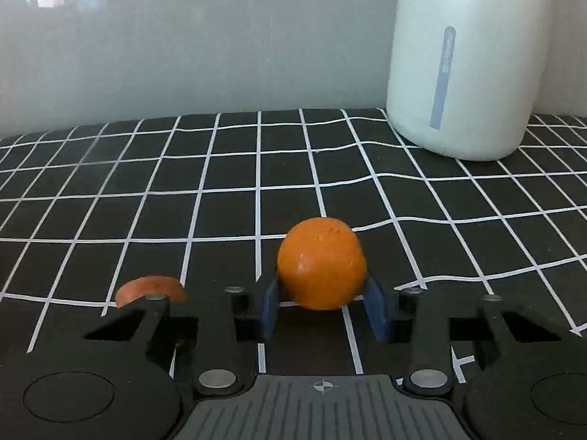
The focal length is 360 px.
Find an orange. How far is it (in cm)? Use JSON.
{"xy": [322, 265], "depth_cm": 12.3}
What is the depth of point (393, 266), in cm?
17.1
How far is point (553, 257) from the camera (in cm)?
17.8
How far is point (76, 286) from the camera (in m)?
0.147
